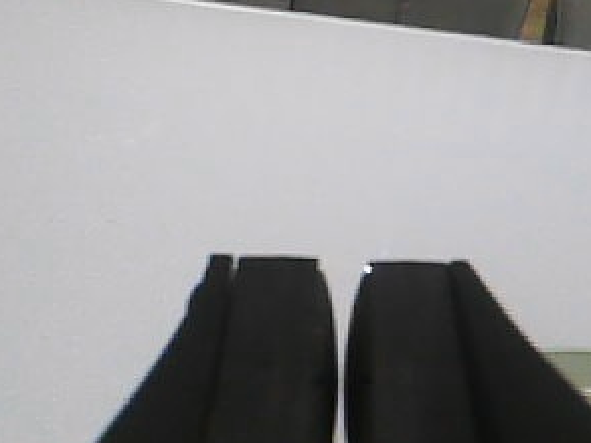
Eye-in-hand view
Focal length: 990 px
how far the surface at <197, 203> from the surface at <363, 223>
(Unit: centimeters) 10.2 centimeters
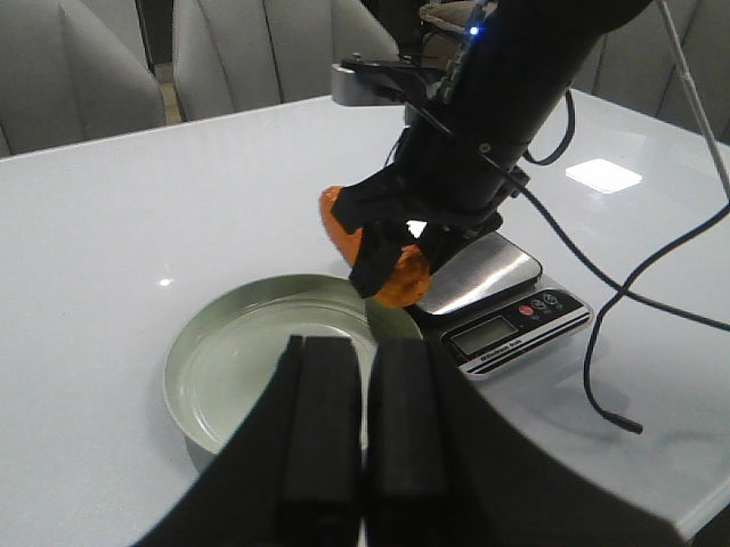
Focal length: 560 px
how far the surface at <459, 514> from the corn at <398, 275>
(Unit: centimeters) 30.0 centimeters
